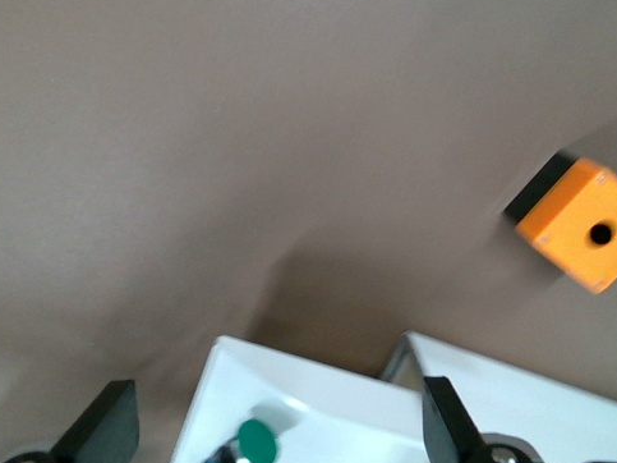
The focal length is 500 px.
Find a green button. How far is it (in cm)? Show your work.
Position in the image: (256, 439)
Edge pixels: (241, 426), (274, 459)
Apparent size = √((274 - 241)² + (459 - 426)²) = 47 px
True size ≈ 3.6 cm
Distance = focal length × true size / apparent size = 500 × 3.6 / 47 = 38.3 cm
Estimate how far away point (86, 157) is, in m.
0.40
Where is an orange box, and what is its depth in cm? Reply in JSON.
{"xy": [578, 212], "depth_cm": 36.4}
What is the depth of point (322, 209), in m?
0.42
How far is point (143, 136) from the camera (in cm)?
39.9
